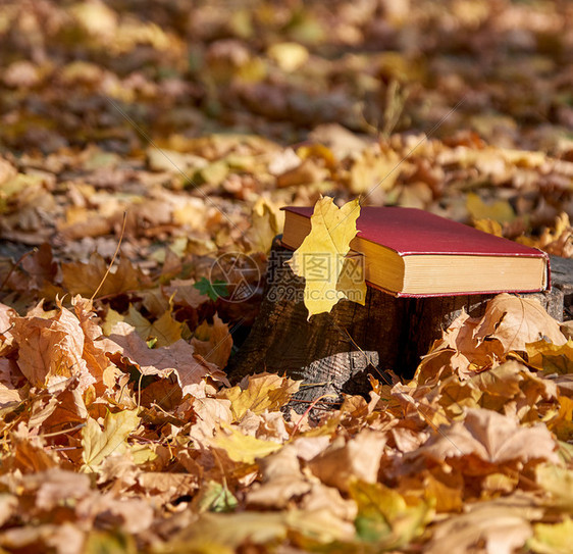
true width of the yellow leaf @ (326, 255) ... 0.057 m.
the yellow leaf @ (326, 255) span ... 0.092 m.
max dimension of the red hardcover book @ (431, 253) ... 0.209 m.
